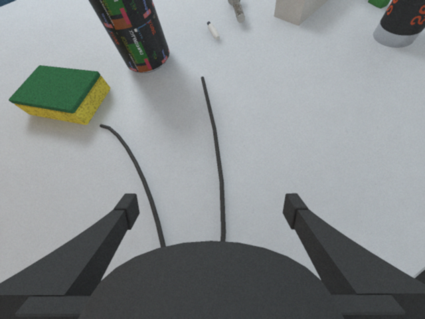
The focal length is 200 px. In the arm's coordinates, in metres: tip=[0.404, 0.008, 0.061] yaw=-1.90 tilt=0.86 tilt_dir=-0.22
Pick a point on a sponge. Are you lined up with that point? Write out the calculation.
Sponge: pixel (61, 94)
Going straight down, the gripper lands at: (219, 219)
Gap right in the picture ≈ -0.185 m
Gap up in the picture ≈ 0.146 m
Picture right, in the arm's axes = (cos(yaw), sin(yaw)) = (cos(-1.90), sin(-1.90)) = (-0.323, -0.946)
Picture up, in the arm's axes = (-sin(yaw), cos(yaw)) = (0.946, -0.323)
Move = gap right * picture right + gap up * picture up = -0.185 * (-0.323, -0.946) + 0.146 * (0.946, -0.323) = (0.198, 0.128) m
Goal = tip + move = (0.404, 0.008) + (0.198, 0.128) = (0.602, 0.136) m
Length of the move = sqrt(0.198^2 + 0.128^2) = 0.236 m
Lined up (within 0.02 m)? 0.236 >= 0.02, so no
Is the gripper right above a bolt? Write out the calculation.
Bolt: pixel (238, 10)
Going straight down, the gripper lands at: (219, 219)
Gap right in the picture ≈ 0.035 m
Gap up in the picture ≈ 0.296 m
Picture right, in the arm's axes = (cos(yaw), sin(yaw)) = (cos(-1.90), sin(-1.90)) = (-0.323, -0.946)
Picture up, in the arm's axes = (-sin(yaw), cos(yaw)) = (0.946, -0.323)
Move = gap right * picture right + gap up * picture up = 0.035 * (-0.323, -0.946) + 0.296 * (0.946, -0.323) = (0.269, -0.129) m
Goal = tip + move = (0.404, 0.008) + (0.269, -0.129) = (0.673, -0.121) m
Length of the move = sqrt(0.269^2 + (-0.129)^2) = 0.298 m
Lined up (within 0.02 m)? 0.298 >= 0.02, so no
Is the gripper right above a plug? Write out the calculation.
Plug: pixel (213, 30)
Going straight down, the gripper lands at: (219, 219)
Gap right in the picture ≈ -0.002 m
Gap up in the picture ≈ 0.267 m
Picture right, in the arm's axes = (cos(yaw), sin(yaw)) = (cos(-1.90), sin(-1.90)) = (-0.323, -0.946)
Picture up, in the arm's axes = (-sin(yaw), cos(yaw)) = (0.946, -0.323)
Move = gap right * picture right + gap up * picture up = -0.002 * (-0.323, -0.946) + 0.267 * (0.946, -0.323) = (0.253, -0.084) m
Goal = tip + move = (0.404, 0.008) + (0.253, -0.084) = (0.657, -0.076) m
Length of the move = sqrt(0.253^2 + (-0.084)^2) = 0.267 m
Lined up (within 0.02 m)? 0.267 >= 0.02, so no
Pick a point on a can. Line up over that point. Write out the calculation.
Can: pixel (134, 32)
Going straight down, the gripper lands at: (219, 219)
Gap right in the picture ≈ -0.089 m
Gap up in the picture ≈ 0.202 m
Picture right, in the arm's axes = (cos(yaw), sin(yaw)) = (cos(-1.90), sin(-1.90)) = (-0.323, -0.946)
Picture up, in the arm's axes = (-sin(yaw), cos(yaw)) = (0.946, -0.323)
Move = gap right * picture right + gap up * picture up = -0.089 * (-0.323, -0.946) + 0.202 * (0.946, -0.323) = (0.220, 0.019) m
Goal = tip + move = (0.404, 0.008) + (0.220, 0.019) = (0.624, 0.027) m
Length of the move = sqrt(0.220^2 + 0.019^2) = 0.221 m
Lined up already (within 0.02 m)? 0.221 >= 0.02, so no
